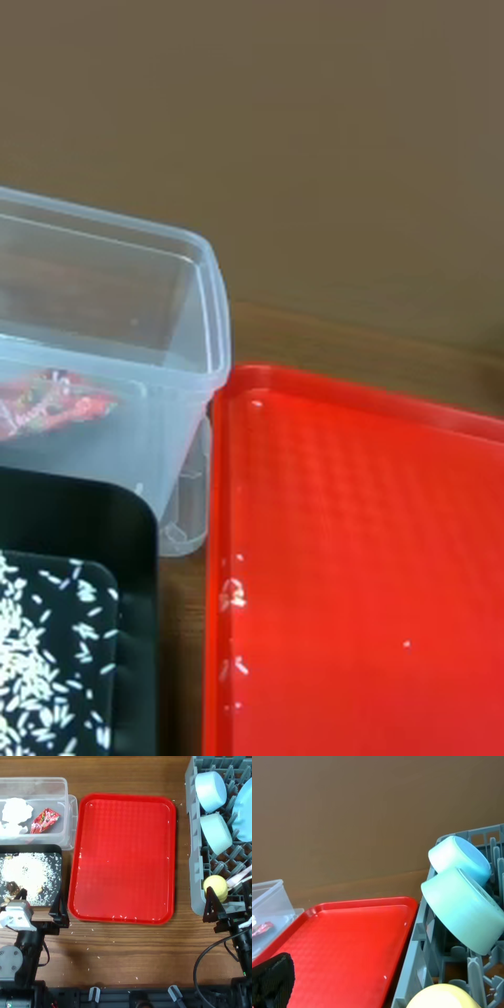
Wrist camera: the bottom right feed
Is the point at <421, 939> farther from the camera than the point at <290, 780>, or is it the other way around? the point at <290, 780>
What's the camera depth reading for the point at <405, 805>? around 565 mm
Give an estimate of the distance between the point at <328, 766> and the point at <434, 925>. around 486 mm
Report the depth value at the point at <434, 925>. around 295 mm
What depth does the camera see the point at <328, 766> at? around 577 mm
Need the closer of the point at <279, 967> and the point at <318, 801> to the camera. the point at <279, 967>
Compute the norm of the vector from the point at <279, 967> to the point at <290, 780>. around 644 mm
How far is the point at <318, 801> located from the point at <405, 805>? around 238 mm
